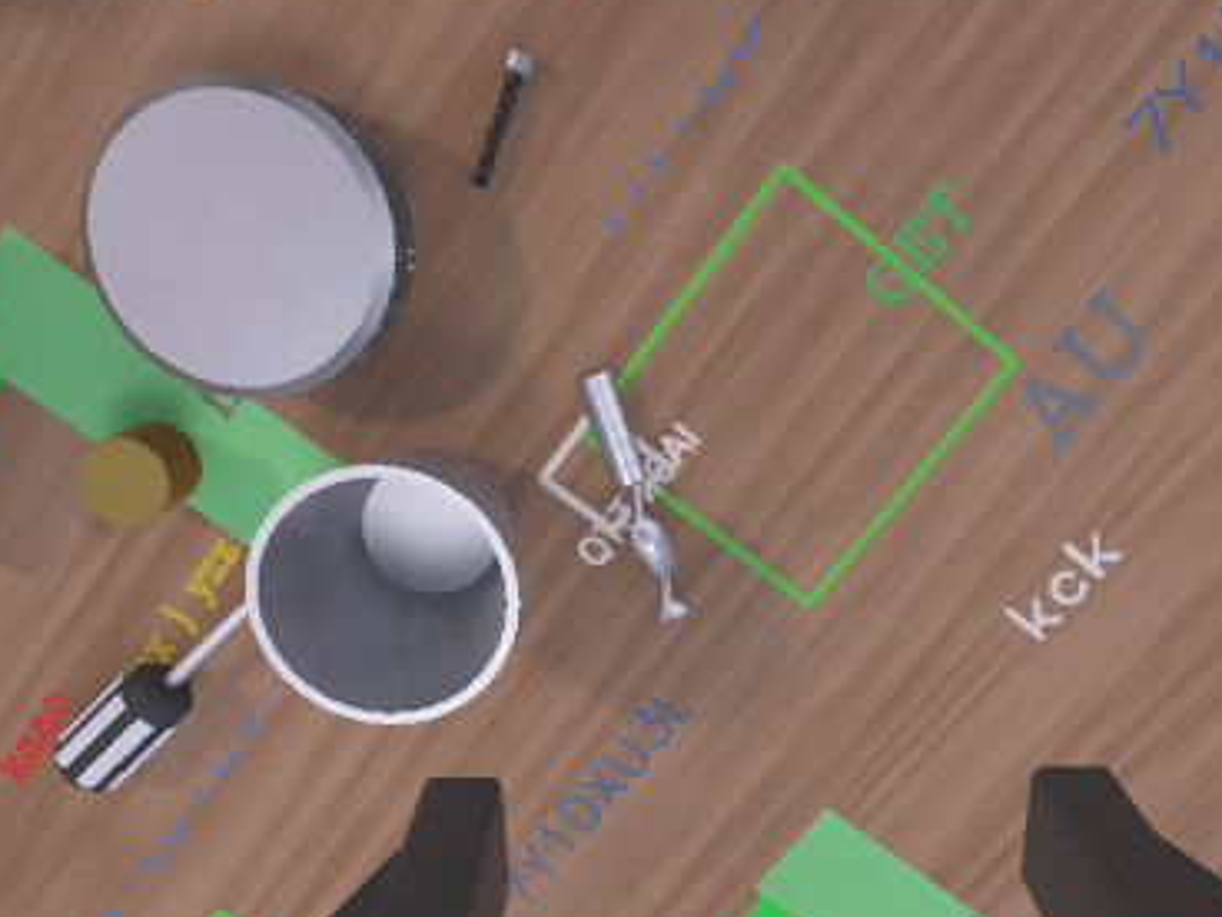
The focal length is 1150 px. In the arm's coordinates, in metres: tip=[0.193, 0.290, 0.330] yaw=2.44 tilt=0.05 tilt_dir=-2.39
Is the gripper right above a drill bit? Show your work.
Drill bit: pixel (629, 483)
Going straight down, the gripper lands at: (684, 411)
Offset right in the image ~ -0.017 m
Offset up in the image ~ -0.020 m
Image right, in the arm's axes = (cos(yaw), sin(yaw)) = (cos(2.44), sin(2.44)) = (-0.764, 0.645)
Image up, in the arm's axes = (-sin(yaw), cos(yaw)) = (-0.645, -0.764)
Move = offset right * image right + offset up * image up = -0.017 * (-0.764, 0.645) + (-0.020) * (-0.645, -0.764) = (0.026, 0.004) m
Goal = tip + move = (0.193, 0.290) + (0.026, 0.004) = (0.219, 0.294) m
Length of the move = sqrt(0.026**2 + 0.004**2) = 0.026 m
Lined up (within 0.02 m)? 0.026 >= 0.02, so no
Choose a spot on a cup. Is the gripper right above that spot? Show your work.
Cup: pixel (386, 586)
Going straight down, the gripper lands at: (684, 411)
Offset right in the image ~ -0.095 m
Offset up in the image ~ -0.052 m
Image right, in the arm's axes = (cos(yaw), sin(yaw)) = (cos(2.44), sin(2.44)) = (-0.764, 0.645)
Image up, in the arm's axes = (-sin(yaw), cos(yaw)) = (-0.645, -0.764)
Move = offset right * image right + offset up * image up = -0.095 * (-0.764, 0.645) + (-0.052) * (-0.645, -0.764) = (0.106, -0.022) m
Goal = tip + move = (0.193, 0.290) + (0.106, -0.022) = (0.299, 0.268) m
Length of the move = sqrt(0.106**2 + (-0.022)**2) = 0.108 m
Lined up (within 0.02 m)? 0.108 >= 0.02, so no
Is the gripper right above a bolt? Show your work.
Bolt: pixel (499, 114)
Going straight down, the gripper lands at: (684, 411)
Offset right in the image ~ -0.052 m
Offset up in the image ~ 0.086 m
Image right, in the arm's axes = (cos(yaw), sin(yaw)) = (cos(2.44), sin(2.44)) = (-0.764, 0.645)
Image up, in the arm's axes = (-sin(yaw), cos(yaw)) = (-0.645, -0.764)
Move = offset right * image right + offset up * image up = -0.052 * (-0.764, 0.645) + 0.086 * (-0.645, -0.764) = (-0.016, -0.099) m
Goal = tip + move = (0.193, 0.290) + (-0.016, -0.099) = (0.177, 0.191) m
Length of the move = sqrt((-0.016)**2 + (-0.099)**2) = 0.100 m
Lined up (within 0.02 m)? 0.100 >= 0.02, so no
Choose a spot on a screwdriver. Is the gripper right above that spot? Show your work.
Screwdriver: pixel (134, 715)
Going straight down, the gripper lands at: (684, 411)
Offset right in the image ~ -0.176 m
Offset up in the image ~ -0.090 m
Image right, in the arm's axes = (cos(yaw), sin(yaw)) = (cos(2.44), sin(2.44)) = (-0.764, 0.645)
Image up, in the arm's axes = (-sin(yaw), cos(yaw)) = (-0.645, -0.764)
Move = offset right * image right + offset up * image up = -0.176 * (-0.764, 0.645) + (-0.090) * (-0.645, -0.764) = (0.193, -0.045) m
Goal = tip + move = (0.193, 0.290) + (0.193, -0.045) = (0.386, 0.245) m
Length of the move = sqrt(0.193**2 + (-0.045)**2) = 0.198 m
Lined up (within 0.02 m)? 0.198 >= 0.02, so no
